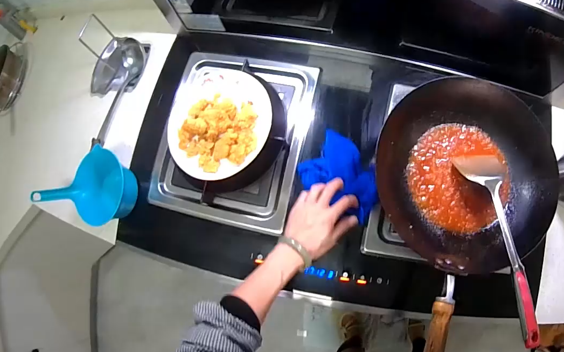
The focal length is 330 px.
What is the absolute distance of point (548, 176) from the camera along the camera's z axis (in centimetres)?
42.1

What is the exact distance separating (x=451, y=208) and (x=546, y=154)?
0.197m

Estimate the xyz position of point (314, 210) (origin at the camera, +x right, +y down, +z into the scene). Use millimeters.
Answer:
(52, 57, 545)

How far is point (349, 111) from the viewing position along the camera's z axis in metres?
0.620

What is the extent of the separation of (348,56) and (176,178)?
17.19 inches

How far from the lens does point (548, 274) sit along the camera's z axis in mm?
489

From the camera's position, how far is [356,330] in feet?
4.108

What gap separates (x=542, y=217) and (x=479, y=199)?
0.397 feet

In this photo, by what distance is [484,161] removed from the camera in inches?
19.61

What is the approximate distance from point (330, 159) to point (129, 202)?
1.381 ft

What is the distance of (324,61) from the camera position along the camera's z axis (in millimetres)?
662

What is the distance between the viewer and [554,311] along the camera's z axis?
1.550 feet

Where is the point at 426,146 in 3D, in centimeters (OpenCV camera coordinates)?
(24.8, -5.2, 53.3)

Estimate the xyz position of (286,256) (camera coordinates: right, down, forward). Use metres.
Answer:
(0.003, 0.122, 0.500)

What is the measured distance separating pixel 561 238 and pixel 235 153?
673mm

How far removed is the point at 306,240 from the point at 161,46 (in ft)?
1.874

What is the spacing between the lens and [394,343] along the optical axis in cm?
116.9

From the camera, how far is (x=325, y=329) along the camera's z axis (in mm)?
1291
